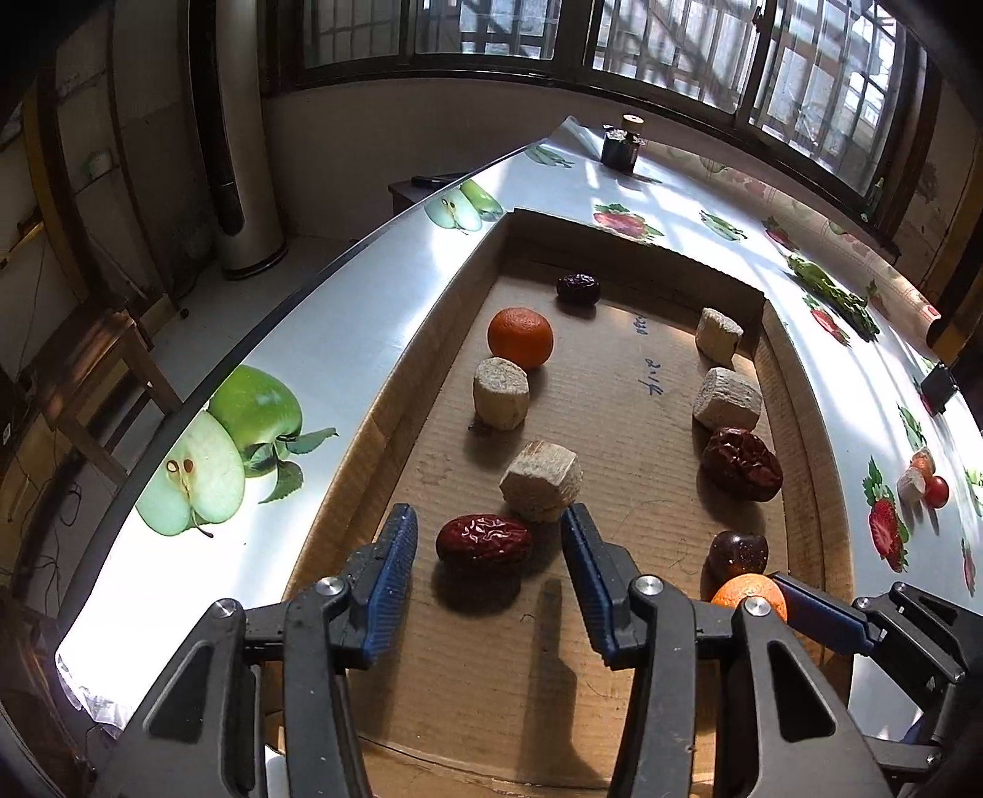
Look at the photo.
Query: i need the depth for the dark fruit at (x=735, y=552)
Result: 11.7 cm
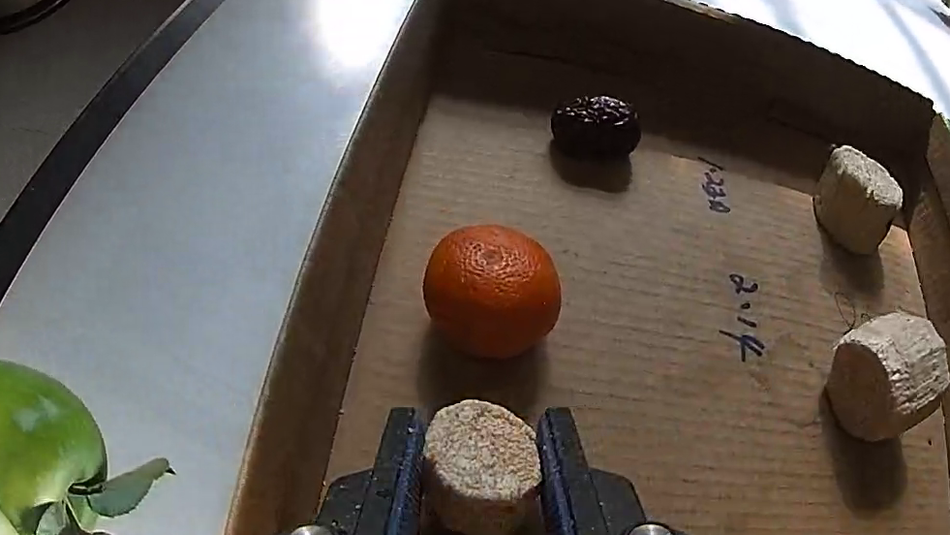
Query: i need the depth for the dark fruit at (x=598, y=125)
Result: 17.3 cm
